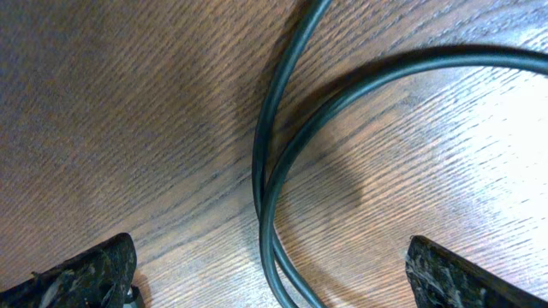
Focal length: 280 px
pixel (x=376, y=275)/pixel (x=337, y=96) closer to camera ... pixel (x=337, y=96)
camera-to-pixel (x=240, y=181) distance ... 0.122 meters
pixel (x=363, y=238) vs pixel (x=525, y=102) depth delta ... 0.033 meters
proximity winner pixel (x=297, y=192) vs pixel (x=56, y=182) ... pixel (x=297, y=192)
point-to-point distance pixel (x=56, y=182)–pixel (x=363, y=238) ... 0.153 meters
